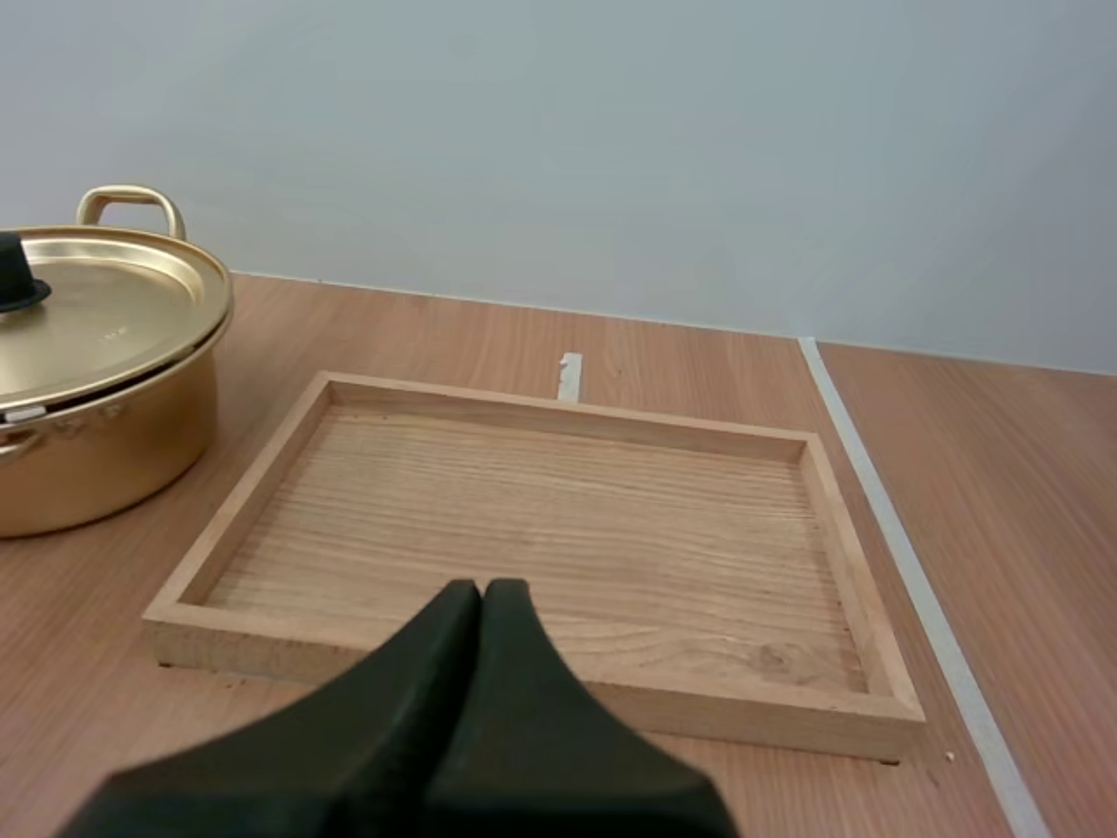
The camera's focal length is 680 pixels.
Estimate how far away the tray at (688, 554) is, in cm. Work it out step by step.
Real size ≈ 25.8 cm
Edges: (216, 516), (880, 601)
Size in pixels = √((880 − 216)² + (601 − 516)²) = 669 px
Distance from the camera = focal length × real size ÷ size in pixels = 680 × 25.8 ÷ 669 = 26.2 cm
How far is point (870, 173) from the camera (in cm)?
41.3
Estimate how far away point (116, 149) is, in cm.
44.1
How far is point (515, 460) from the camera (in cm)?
33.0
